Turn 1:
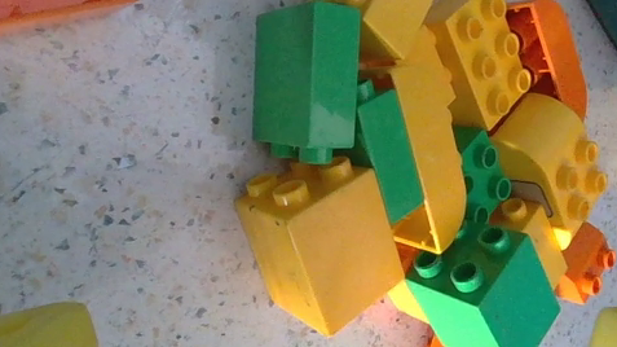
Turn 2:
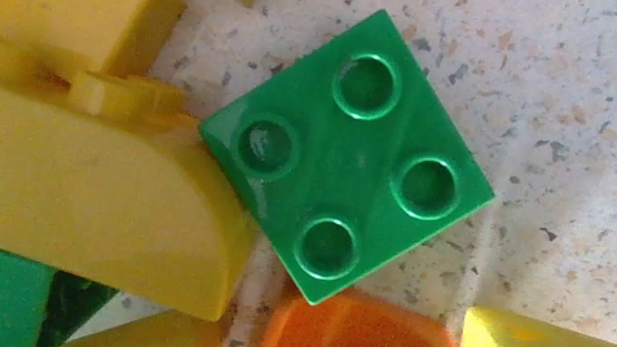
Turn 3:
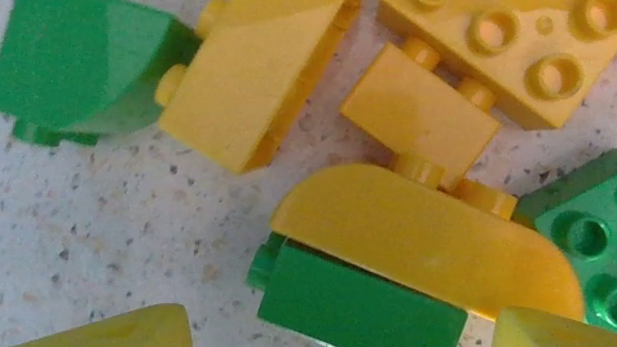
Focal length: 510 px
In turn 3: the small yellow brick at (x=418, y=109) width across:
0.7 inches
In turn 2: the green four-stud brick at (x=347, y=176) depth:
2.8 inches
